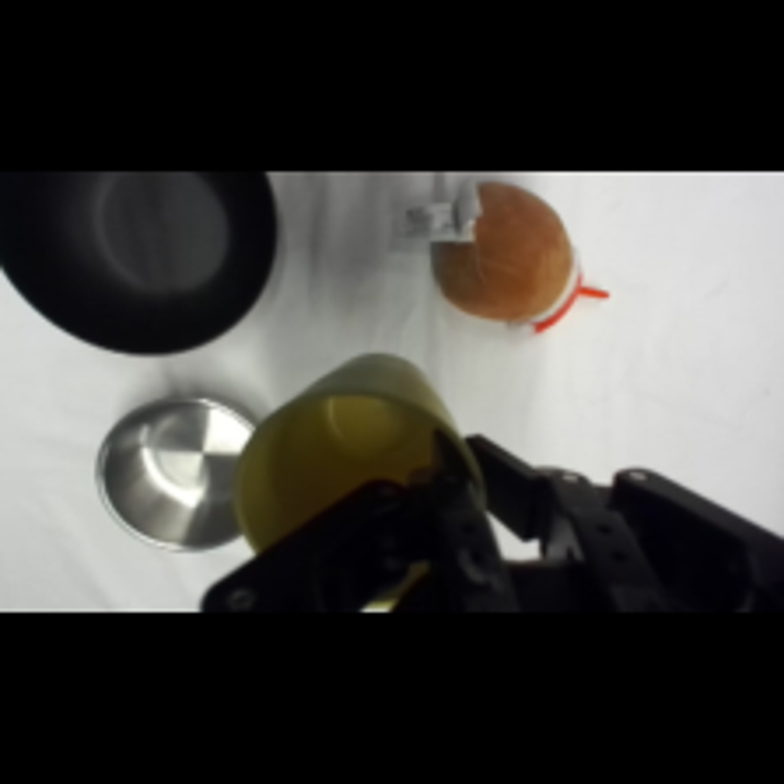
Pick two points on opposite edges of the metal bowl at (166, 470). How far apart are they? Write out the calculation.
True size ≈ 12.4 cm
Opposite edges: (160, 545), (183, 399)
Size in the image = sqrt((183 - 160)^2 + (545 - 399)^2) = 148 px
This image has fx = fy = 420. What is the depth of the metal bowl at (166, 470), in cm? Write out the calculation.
Depth = focal length * true size / size in the image = 420 * 12.4 / 148 = 35.2 cm
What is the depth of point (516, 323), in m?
0.367
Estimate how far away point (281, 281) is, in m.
0.355
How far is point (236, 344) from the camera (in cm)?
36.3
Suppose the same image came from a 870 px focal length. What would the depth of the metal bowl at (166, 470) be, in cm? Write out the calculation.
Depth = focal length * true size / size in the image = 870 * 12.4 / 148 = 72.9 cm
